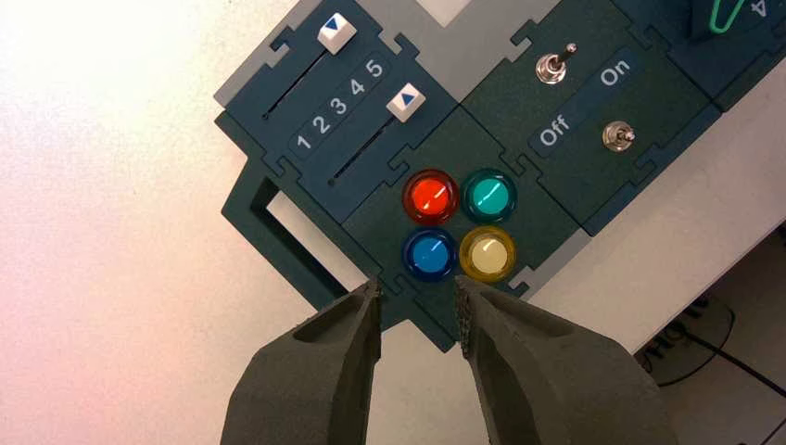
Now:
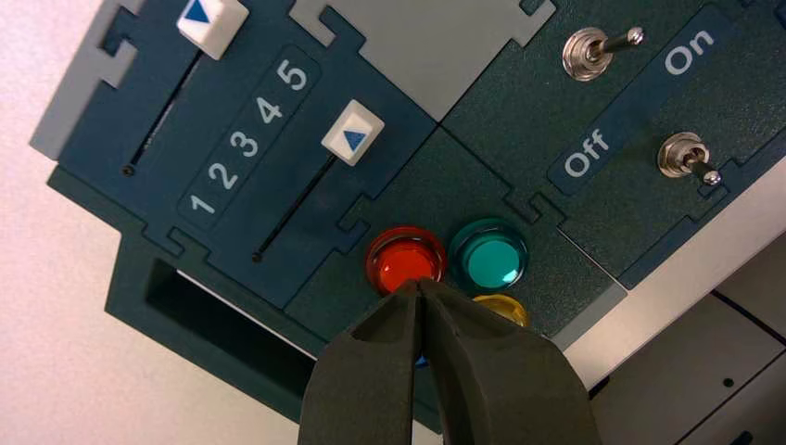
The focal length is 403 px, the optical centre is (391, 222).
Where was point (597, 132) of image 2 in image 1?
[560, 116]
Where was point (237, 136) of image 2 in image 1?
[335, 101]
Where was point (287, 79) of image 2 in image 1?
[371, 70]
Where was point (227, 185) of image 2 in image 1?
[322, 131]
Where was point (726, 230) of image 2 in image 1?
[692, 246]
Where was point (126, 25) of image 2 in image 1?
[287, 35]
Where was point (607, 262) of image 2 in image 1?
[573, 211]
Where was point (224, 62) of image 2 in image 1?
[336, 58]
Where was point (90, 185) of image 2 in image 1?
[239, 124]
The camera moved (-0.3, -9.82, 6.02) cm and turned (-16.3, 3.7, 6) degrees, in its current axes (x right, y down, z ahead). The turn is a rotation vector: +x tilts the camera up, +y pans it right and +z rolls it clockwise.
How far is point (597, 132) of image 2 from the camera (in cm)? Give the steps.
In image 1: (560, 116)
Lens distortion: small
With the camera's turn undone = (560, 116) rotated by (16.3, -3.7, -6) degrees = (531, -34)
Disparity in y = -34 - 132 = -166 px
Pixels from centre = -34 - 222 = -256 px
Depth = (focal length * move down - pixels from centre * move ahead) / disparity = (403 * (-9.82) - (-256) * 6.02) / (-166) = (-3957.46 - (-1541.12)) / (-166) = -2416.34 / (-166) = 14.6 cm
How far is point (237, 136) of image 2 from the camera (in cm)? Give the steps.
In image 1: (335, 101)
Lens distortion: small
With the camera's turn undone = (335, 101) rotated by (16.3, -3.7, -6) degrees = (277, -33)
Disparity in y = -33 - 136 = -169 px
Pixels from centre = -33 - 222 = -255 px
Depth = (focal length * move down - pixels from centre * move ahead) / disparity = (403 * (-9.82) - (-255) * 6.02) / (-169) = (-3957.46 - (-1535.1)) / (-169) = -2422.36 / (-169) = 14.3 cm
